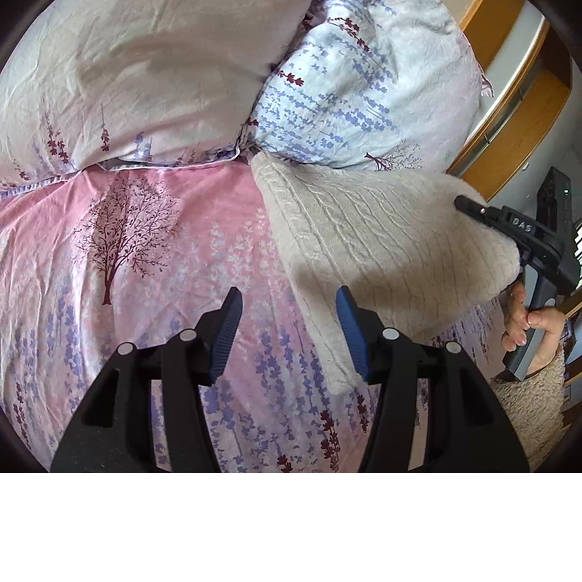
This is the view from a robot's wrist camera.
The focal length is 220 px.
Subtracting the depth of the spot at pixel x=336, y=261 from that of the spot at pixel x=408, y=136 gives 88 mm.
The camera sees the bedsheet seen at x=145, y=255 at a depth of 147 mm.
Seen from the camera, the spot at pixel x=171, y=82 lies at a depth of 128 mm.
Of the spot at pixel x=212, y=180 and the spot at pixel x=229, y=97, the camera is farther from the spot at pixel x=212, y=180.
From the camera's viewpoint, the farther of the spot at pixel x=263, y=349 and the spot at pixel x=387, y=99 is the spot at pixel x=387, y=99.
